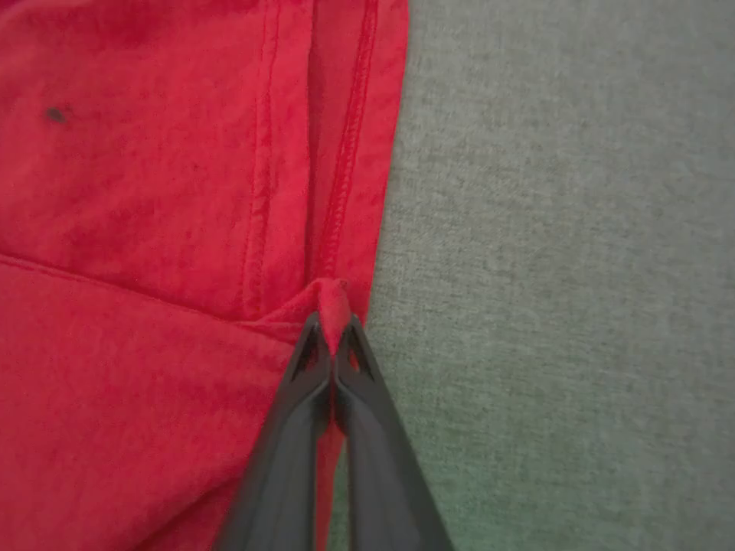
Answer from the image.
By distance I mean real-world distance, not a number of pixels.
the spot at x=637, y=161 ↔ the spot at x=626, y=102 distance - 1.1 inches.
relative depth the spot at x=626, y=102 wrt the spot at x=576, y=320 - 1.2 inches.
the spot at x=451, y=437 depth (from camera) - 4.2 inches.
